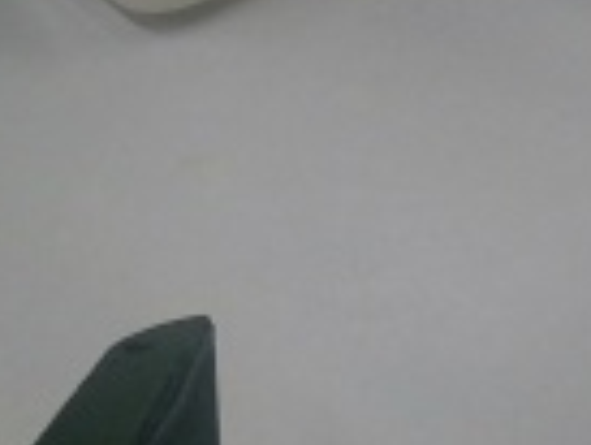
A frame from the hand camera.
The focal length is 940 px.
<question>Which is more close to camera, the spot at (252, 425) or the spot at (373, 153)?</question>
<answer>The spot at (252, 425)</answer>
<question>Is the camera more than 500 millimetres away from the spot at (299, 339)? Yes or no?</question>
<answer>No</answer>
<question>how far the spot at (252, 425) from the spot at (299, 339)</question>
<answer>About 22 millimetres</answer>
